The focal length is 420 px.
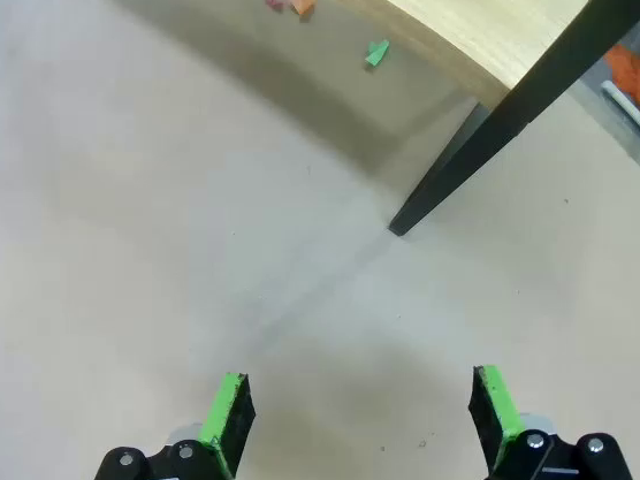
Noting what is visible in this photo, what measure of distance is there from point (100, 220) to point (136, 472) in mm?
218

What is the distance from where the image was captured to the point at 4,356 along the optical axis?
0.246 metres

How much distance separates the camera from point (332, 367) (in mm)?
237

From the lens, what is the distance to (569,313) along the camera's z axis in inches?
9.28

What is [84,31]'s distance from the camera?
11.80 inches

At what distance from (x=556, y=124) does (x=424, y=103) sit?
10.1 centimetres

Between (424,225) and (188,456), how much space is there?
0.198 m

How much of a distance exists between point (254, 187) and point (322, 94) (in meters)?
0.079

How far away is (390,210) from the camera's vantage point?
0.836 feet

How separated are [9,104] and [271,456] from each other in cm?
35.9

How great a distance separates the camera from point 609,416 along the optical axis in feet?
0.717

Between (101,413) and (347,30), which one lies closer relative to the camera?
(101,413)

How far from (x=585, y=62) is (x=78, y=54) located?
36.0 cm

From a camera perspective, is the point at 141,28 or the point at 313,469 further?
the point at 141,28

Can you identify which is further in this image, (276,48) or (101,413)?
(276,48)

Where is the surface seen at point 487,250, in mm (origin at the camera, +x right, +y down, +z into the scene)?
(104, 6, 247)

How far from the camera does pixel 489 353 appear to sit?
9.21 inches

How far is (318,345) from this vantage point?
24.0 cm

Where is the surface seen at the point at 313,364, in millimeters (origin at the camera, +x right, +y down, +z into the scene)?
(-4, 72, 238)

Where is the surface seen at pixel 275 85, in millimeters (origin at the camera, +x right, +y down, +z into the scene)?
(-31, -107, 278)

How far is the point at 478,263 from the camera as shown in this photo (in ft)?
0.806
